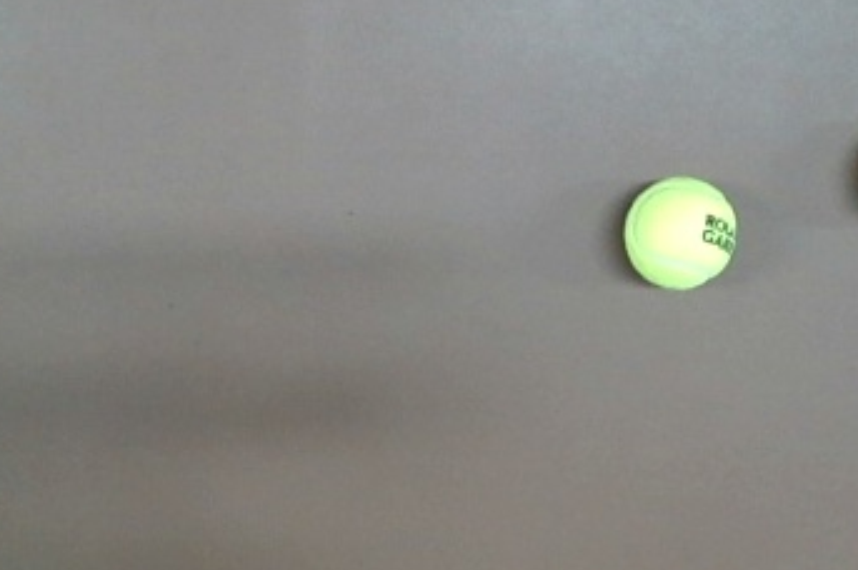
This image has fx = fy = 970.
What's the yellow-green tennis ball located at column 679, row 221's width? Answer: 63 millimeters
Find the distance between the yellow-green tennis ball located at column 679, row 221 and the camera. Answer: 574 millimeters
